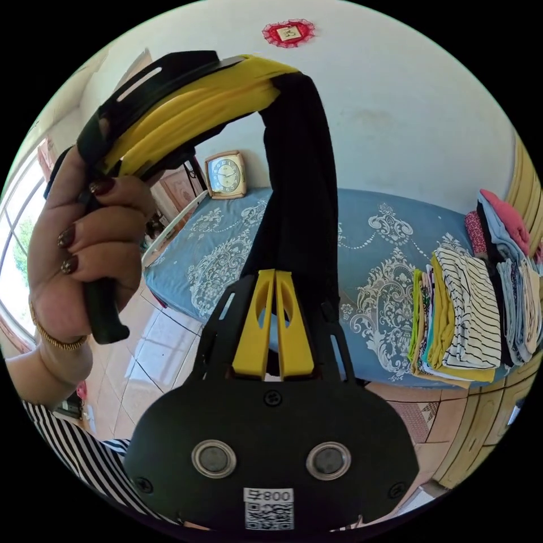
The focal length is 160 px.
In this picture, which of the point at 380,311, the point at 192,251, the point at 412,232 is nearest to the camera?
the point at 380,311

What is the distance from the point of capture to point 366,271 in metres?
0.60

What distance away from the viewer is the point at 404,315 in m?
0.45

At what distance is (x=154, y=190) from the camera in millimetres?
1695

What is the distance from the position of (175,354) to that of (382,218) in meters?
1.87

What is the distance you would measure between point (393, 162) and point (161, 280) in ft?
5.44

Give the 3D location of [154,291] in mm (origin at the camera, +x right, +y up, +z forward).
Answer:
(-794, -100, 873)

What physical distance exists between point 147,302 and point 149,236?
104.5 centimetres

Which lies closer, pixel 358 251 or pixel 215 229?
pixel 358 251

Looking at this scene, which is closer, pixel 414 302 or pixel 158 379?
pixel 414 302

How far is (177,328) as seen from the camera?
4.259 feet

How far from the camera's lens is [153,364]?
3.721 ft

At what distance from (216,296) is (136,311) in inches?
69.73

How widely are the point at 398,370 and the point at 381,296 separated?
0.912ft

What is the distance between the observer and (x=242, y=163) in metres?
1.02

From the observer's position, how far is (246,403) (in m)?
0.04

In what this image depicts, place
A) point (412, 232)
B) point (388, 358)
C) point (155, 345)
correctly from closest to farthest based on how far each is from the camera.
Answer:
point (388, 358)
point (412, 232)
point (155, 345)

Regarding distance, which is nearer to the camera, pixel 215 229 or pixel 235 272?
pixel 235 272

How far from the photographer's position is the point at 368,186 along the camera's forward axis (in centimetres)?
88.2

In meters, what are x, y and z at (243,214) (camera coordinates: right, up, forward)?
(-0.210, 0.421, 1.034)

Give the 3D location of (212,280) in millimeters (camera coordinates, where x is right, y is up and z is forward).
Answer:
(-306, -21, 760)

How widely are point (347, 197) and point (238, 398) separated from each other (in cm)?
112.8

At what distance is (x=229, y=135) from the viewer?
0.89m
